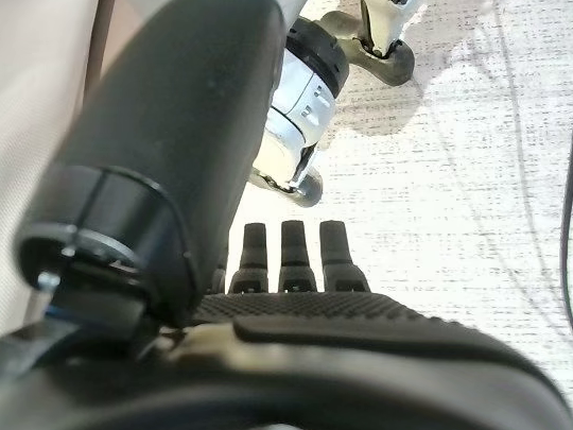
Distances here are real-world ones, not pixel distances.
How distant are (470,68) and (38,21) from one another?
650 mm

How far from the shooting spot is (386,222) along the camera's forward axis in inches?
22.71

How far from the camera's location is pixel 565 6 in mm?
592

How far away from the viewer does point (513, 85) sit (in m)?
0.587

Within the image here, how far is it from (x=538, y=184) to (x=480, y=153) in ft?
0.318

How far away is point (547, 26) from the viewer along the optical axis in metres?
0.592

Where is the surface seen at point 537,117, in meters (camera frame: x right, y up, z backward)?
(0.404, 0.159, -0.577)

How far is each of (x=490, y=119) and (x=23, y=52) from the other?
0.678 m

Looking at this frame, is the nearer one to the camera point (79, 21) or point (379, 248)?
point (79, 21)

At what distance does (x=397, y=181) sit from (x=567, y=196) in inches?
9.84

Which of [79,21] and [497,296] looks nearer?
[79,21]

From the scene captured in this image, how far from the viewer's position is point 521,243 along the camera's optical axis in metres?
0.558

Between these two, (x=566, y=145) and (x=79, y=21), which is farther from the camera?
(x=566, y=145)

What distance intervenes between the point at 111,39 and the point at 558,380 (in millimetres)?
836

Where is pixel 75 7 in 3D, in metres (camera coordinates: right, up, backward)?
(-0.267, 0.264, -0.376)

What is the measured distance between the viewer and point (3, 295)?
0.303 metres

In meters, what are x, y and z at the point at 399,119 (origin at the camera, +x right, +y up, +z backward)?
(0.195, 0.168, -0.596)

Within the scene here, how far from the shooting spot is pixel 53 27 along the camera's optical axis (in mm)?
348

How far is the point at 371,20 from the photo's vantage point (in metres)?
0.479

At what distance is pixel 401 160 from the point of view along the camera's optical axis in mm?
587

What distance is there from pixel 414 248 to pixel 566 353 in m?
0.260
